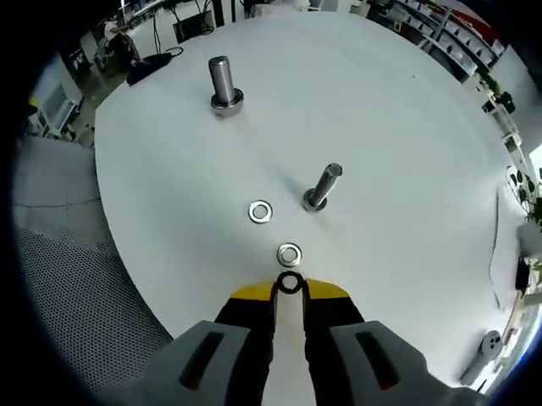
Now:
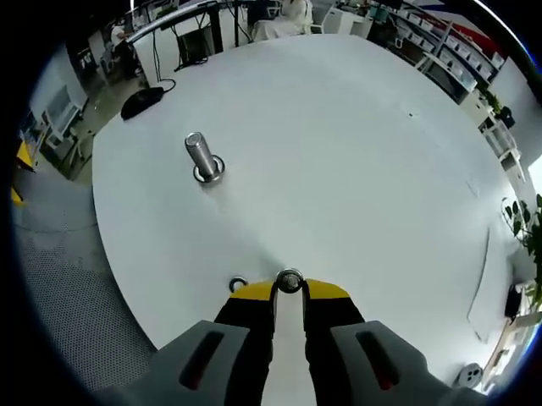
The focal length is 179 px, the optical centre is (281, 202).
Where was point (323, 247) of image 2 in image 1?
[350, 169]
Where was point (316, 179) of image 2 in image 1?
[333, 111]
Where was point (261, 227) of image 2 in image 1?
[283, 148]
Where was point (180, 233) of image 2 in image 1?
[192, 163]
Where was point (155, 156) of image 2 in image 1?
[165, 104]
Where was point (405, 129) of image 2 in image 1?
[409, 87]
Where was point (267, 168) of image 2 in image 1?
[284, 101]
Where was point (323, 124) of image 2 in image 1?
[333, 73]
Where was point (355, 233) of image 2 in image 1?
[378, 160]
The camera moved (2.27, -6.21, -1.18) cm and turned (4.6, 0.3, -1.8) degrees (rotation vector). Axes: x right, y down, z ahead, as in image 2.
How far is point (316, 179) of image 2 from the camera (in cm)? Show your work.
Match in image 1: (333, 111)
Lens distortion: too large to triangulate
Depth ≈ 20.2 cm
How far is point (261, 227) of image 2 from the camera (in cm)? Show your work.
Match in image 1: (283, 148)
Lens distortion: small
Corrected for the turn = (283, 148) rotated by (-4.6, -0.3, 1.8) degrees = (283, 163)
Disparity in y = 163 − 227 = -64 px
Pixels from centre = 163 − 202 = -39 px
Depth = (focal length × move down − pixels from centre × move ahead) ÷ disparity = (179 × (-6.21) − (-39) × (-1.18)) ÷ (-64) = (-1111.59 − 46.02) ÷ (-64) = -1157.61 ÷ (-64) = 18.1 cm
